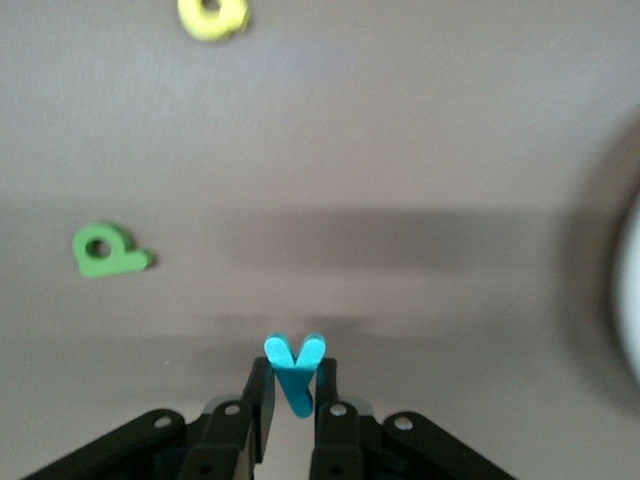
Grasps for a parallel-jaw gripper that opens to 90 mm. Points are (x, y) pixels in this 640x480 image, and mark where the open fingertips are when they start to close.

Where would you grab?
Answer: [[110, 199], [125, 290]]

